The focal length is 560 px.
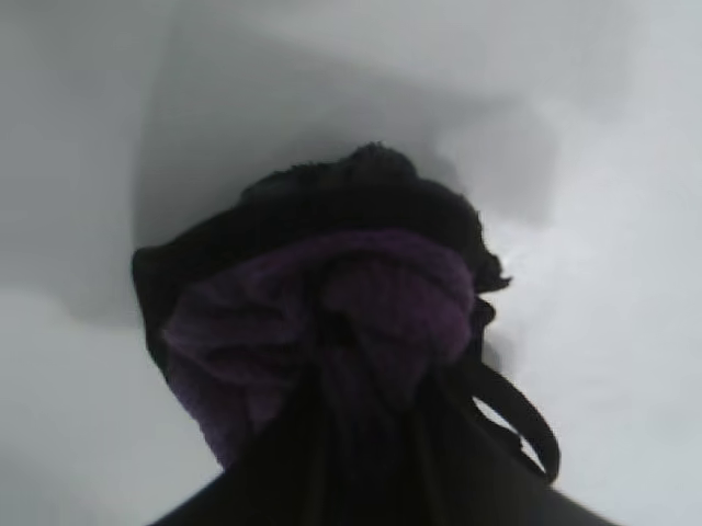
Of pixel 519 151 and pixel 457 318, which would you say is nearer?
pixel 457 318

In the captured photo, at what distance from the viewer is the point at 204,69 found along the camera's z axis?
0.118 meters

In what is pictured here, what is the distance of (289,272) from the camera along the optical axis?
11.0cm

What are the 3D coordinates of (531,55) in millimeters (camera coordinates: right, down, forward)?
(38, -42, 122)

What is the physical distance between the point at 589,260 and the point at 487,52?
5.8 centimetres

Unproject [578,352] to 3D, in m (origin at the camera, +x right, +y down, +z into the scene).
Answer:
(0.060, 0.027, 0.152)

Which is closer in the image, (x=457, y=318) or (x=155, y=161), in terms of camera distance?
(x=457, y=318)

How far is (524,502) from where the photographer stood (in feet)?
0.217

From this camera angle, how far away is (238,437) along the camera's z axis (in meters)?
0.118

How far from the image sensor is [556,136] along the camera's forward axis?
0.424 ft

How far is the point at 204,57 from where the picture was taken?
0.386ft

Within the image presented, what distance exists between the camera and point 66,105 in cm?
11.9

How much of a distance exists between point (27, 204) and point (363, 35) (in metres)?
0.083

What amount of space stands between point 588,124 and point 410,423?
0.082 metres

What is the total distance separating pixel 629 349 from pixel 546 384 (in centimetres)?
2.4

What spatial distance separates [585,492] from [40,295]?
0.162 metres

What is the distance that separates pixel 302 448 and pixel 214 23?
8.5 cm

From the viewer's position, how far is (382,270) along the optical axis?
0.330 ft

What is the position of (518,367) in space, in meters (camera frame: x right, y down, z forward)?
(0.044, 0.032, 0.153)

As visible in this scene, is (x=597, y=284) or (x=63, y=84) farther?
(x=597, y=284)

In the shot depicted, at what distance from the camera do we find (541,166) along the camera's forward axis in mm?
132
